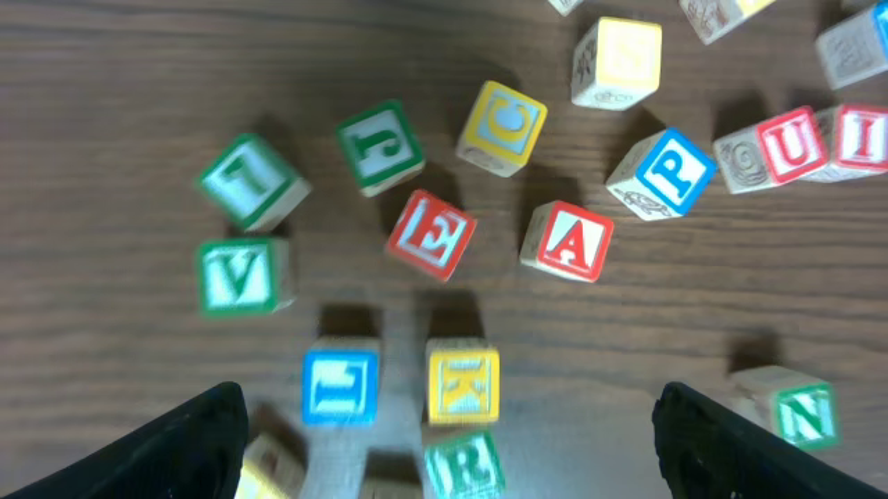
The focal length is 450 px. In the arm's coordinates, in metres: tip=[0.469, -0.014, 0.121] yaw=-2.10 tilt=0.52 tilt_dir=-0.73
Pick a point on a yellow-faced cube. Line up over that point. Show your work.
Yellow-faced cube: at (464, 365)
Where the gripper would land: (415, 331)
Gap right in the image ~ 0.019 m
Gap up in the image ~ -0.011 m
Image right, in the arm's axes = (cos(yaw), sin(yaw)) = (cos(-2.10), sin(-2.10)) = (-0.505, -0.863)
Image up, in the arm's axes = (-sin(yaw), cos(yaw)) = (0.863, -0.505)
Move = gap right * image right + gap up * image up = 0.019 * (-0.505, -0.863) + (-0.011) * (0.863, -0.505) = (-0.019, -0.011) m
Goal = tip + move = (0.469, -0.014) + (-0.019, -0.011) = (0.450, -0.025) m
Distance to move = sqrt((-0.019)**2 + (-0.011)**2) = 0.022 m
Lined up before moving (within 0.02 m)? 0.022 >= 0.02, so no
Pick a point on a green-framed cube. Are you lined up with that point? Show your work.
Green-framed cube: at (378, 139)
Where the gripper would land: (415, 331)
Gap right in the image ~ -0.019 m
Gap up in the image ~ 0.084 m
Image right, in the arm's axes = (cos(yaw), sin(yaw)) = (cos(-2.10), sin(-2.10)) = (-0.505, -0.863)
Image up, in the arm's axes = (-sin(yaw), cos(yaw)) = (0.863, -0.505)
Move = gap right * image right + gap up * image up = -0.019 * (-0.505, -0.863) + 0.084 * (0.863, -0.505) = (0.082, -0.026) m
Goal = tip + move = (0.469, -0.014) + (0.082, -0.026) = (0.551, -0.040) m
Distance to move = sqrt(0.082**2 + (-0.026)**2) = 0.086 m
Lined up (within 0.02 m)? 0.086 >= 0.02, so no
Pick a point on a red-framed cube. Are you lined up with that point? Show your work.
Red-framed cube: at (433, 233)
Where the gripper would land: (415, 331)
Gap right in the image ~ 0.005 m
Gap up in the image ~ 0.046 m
Image right, in the arm's axes = (cos(yaw), sin(yaw)) = (cos(-2.10), sin(-2.10)) = (-0.505, -0.863)
Image up, in the arm's axes = (-sin(yaw), cos(yaw)) = (0.863, -0.505)
Move = gap right * image right + gap up * image up = 0.005 * (-0.505, -0.863) + 0.046 * (0.863, -0.505) = (0.037, -0.028) m
Goal = tip + move = (0.469, -0.014) + (0.037, -0.028) = (0.506, -0.042) m
Distance to move = sqrt(0.037**2 + (-0.028)**2) = 0.046 m
Lined up (within 0.02 m)? 0.046 >= 0.02, so no
